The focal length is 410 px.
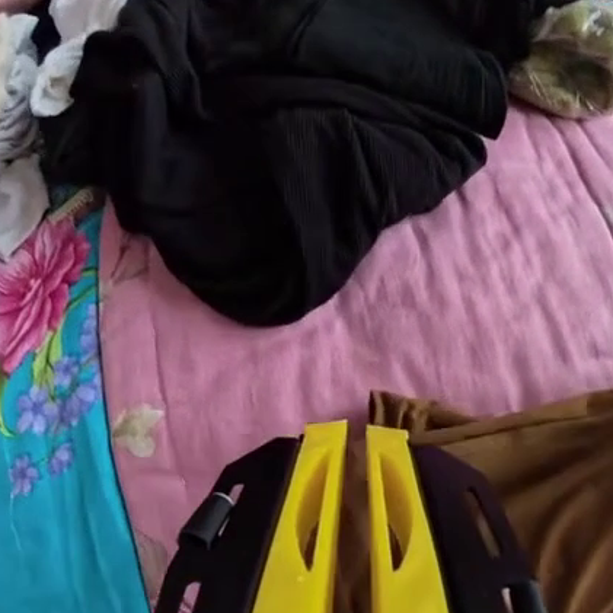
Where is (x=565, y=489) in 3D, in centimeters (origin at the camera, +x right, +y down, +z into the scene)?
(14.5, 9.5, 18.1)

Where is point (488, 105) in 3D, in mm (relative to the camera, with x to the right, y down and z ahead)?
(113, -140, 245)

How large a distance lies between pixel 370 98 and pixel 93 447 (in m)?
0.273

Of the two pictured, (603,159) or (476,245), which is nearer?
(476,245)

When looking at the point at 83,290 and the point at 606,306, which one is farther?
the point at 83,290

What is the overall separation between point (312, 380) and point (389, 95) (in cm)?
18.6

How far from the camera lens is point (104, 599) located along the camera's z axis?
0.635 feet

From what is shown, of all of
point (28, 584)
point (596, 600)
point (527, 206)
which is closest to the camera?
point (596, 600)

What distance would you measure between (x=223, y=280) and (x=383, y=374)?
0.352 feet

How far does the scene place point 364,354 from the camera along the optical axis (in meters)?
0.237

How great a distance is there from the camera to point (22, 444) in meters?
0.237

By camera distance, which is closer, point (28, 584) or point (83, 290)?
point (28, 584)

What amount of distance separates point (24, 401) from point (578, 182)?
45.1cm

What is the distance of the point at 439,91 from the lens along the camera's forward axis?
0.812ft

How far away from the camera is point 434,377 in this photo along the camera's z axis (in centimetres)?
22.7

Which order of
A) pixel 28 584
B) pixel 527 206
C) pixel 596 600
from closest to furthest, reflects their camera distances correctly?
pixel 596 600 → pixel 28 584 → pixel 527 206

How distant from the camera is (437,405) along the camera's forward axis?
215mm

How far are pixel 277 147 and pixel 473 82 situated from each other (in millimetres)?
138

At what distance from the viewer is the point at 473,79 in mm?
247

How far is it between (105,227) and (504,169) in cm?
30.1

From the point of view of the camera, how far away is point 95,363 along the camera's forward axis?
0.848ft

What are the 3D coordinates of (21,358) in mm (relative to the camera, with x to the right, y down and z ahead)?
(-212, 25, 266)

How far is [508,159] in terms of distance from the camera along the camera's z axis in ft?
0.970
